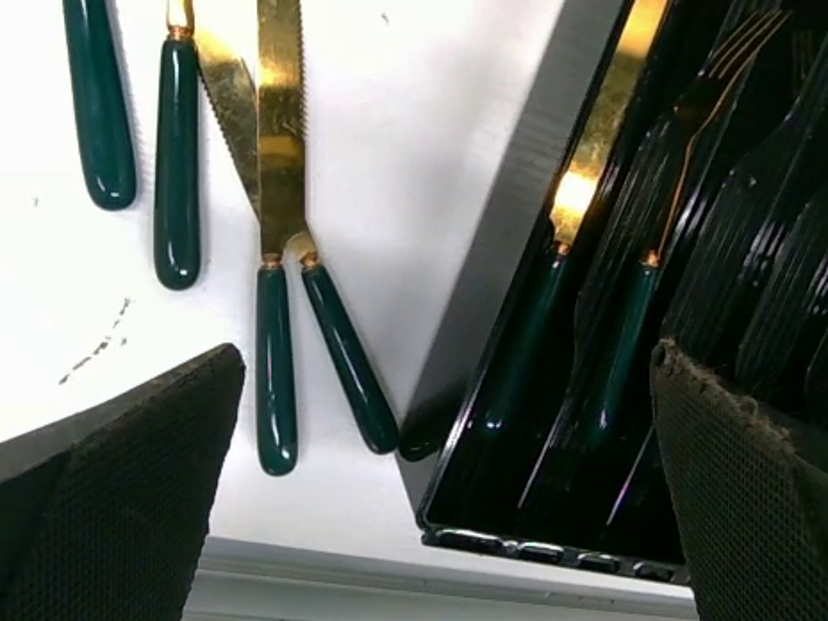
How far would my fingertips travel in a straight line to get to the knife at column 97, row 82?
A: 0.15 meters
B: 0.07 meters
C: 0.10 meters
D: 0.22 meters
A: 0.15 meters
